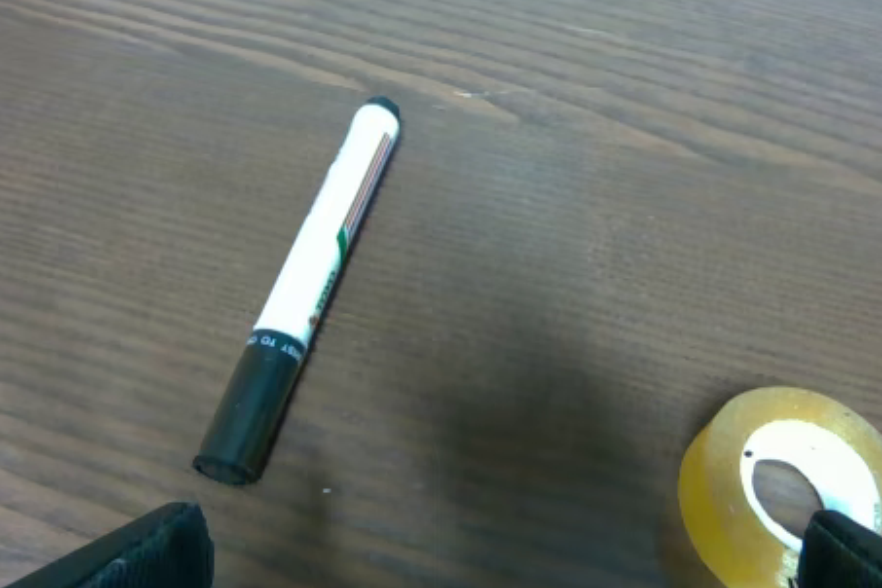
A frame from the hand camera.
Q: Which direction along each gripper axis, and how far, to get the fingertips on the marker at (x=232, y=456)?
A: left by 6.5 cm, down by 2.6 cm, forward by 5.3 cm
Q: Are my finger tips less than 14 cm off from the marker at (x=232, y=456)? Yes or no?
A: yes
